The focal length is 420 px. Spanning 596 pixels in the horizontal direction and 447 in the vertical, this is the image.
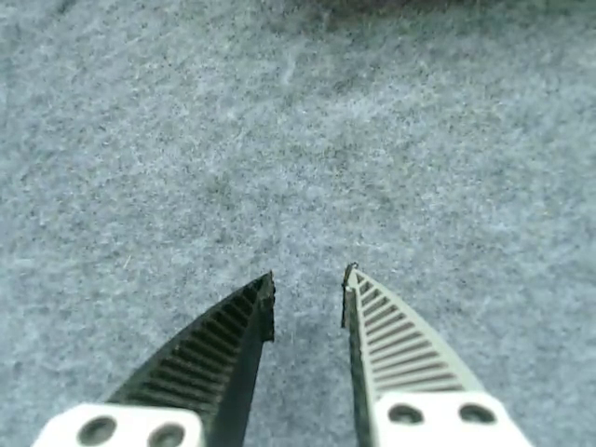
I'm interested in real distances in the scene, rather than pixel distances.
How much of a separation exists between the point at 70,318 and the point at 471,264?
13.3cm

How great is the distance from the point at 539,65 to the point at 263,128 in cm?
9.1

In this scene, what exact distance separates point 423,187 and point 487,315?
0.044m

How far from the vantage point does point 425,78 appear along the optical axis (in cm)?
13.7

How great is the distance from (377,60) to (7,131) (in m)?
0.134

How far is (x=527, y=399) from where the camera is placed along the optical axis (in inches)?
4.93

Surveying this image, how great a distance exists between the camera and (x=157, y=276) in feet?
0.465

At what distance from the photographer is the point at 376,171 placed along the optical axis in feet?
0.448

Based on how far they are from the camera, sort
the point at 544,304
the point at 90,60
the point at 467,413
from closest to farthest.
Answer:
the point at 467,413, the point at 544,304, the point at 90,60

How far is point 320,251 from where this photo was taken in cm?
13.6

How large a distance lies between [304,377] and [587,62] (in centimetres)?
13.3

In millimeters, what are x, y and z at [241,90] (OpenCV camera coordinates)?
(-19, -46, 144)

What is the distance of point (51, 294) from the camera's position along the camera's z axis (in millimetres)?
145

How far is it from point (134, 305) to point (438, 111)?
0.390ft

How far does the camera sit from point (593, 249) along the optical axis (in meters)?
0.127

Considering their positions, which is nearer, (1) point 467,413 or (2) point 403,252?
(1) point 467,413

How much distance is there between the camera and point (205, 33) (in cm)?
14.8

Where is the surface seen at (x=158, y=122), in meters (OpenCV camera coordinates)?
(-0.048, -0.035, 0.146)

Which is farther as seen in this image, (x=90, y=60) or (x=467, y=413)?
(x=90, y=60)

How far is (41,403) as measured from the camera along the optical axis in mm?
142

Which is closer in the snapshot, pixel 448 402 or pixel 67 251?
pixel 448 402

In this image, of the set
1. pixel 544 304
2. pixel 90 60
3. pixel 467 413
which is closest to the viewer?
pixel 467 413

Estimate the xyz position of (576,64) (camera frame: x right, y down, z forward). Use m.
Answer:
(0.088, -0.050, 0.132)
